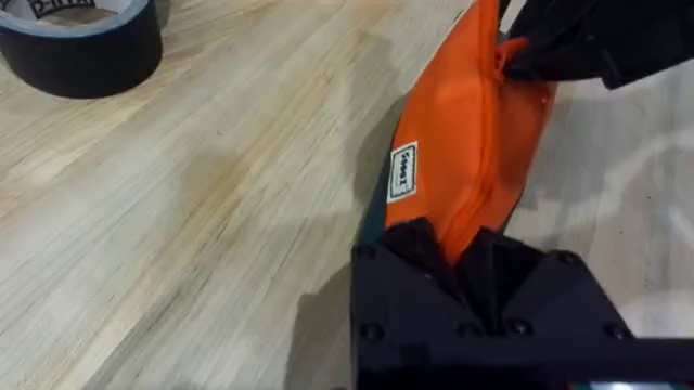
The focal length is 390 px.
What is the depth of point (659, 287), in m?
0.296
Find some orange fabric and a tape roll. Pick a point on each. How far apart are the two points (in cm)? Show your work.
Orange fabric: pixel (473, 119), depth: about 21.1 cm
Tape roll: pixel (88, 60), depth: about 22.8 cm
Offset in the image plane: about 22.0 cm
Depth offset = 22.8 - 21.1 = 1.7 cm
Distance = sqrt(offset in the image plane^2 + depth offset^2) = sqrt(22.0^2 + 1.7^2) = 22.1 cm
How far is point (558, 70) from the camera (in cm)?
20.2
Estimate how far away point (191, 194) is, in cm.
23.8
